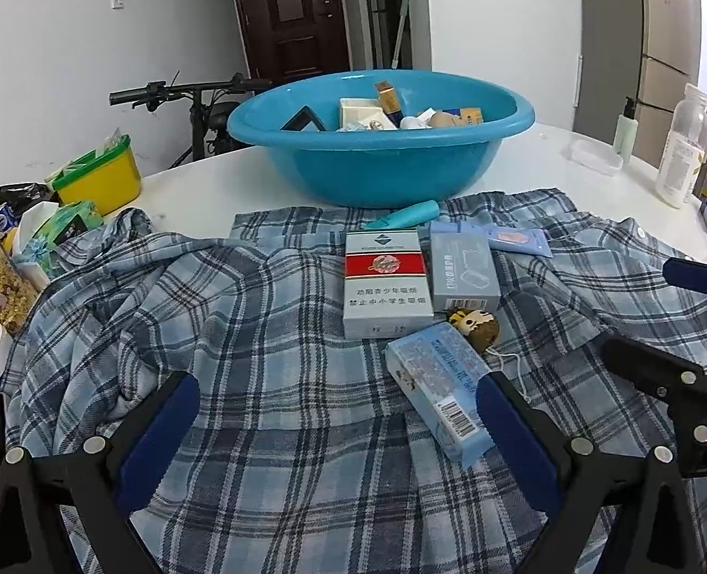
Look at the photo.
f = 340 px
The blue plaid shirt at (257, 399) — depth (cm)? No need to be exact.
19
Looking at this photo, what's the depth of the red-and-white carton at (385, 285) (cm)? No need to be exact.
22
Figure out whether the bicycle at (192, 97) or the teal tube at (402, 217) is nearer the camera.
teal tube
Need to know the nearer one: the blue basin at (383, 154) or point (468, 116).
blue basin at (383, 154)
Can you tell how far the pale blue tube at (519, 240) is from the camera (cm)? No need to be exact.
26
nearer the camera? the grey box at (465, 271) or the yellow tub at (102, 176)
grey box
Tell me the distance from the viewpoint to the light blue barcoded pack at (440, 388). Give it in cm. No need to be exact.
16
